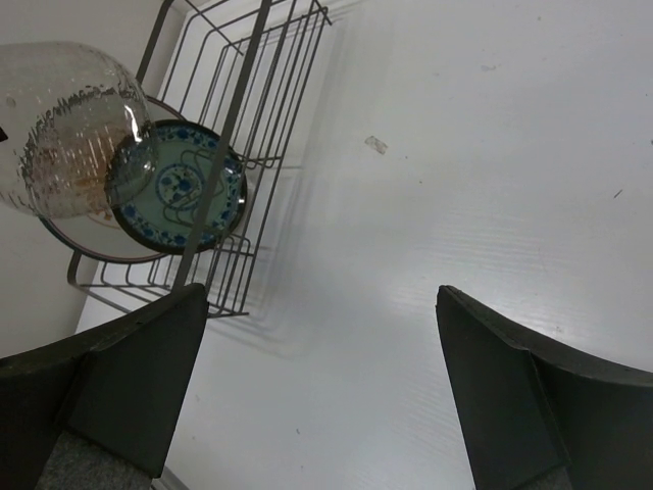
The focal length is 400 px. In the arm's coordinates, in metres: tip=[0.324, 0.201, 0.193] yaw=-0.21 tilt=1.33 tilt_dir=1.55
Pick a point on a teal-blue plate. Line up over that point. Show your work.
Teal-blue plate: pixel (179, 184)
Going straight down, the gripper lands at: (484, 346)
Error right in the image ≈ -0.288 m
Error up in the image ≈ 0.194 m
Image right, in the arm's axes = (cos(yaw), sin(yaw)) = (cos(-0.21), sin(-0.21)) = (0.978, -0.208)
Image up, in the arm's axes = (-sin(yaw), cos(yaw)) = (0.208, 0.978)
Move = error right · image right + error up · image up = -0.288 · (0.978, -0.208) + 0.194 · (0.208, 0.978) = (-0.241, 0.250) m
Goal = tip + move = (0.324, 0.201) + (-0.241, 0.250) = (0.083, 0.451) m
Length of the move = √((-0.241)² + 0.250²) = 0.347 m
Lined up to begin with (within 0.02 m)? 0.347 ≥ 0.02, so no
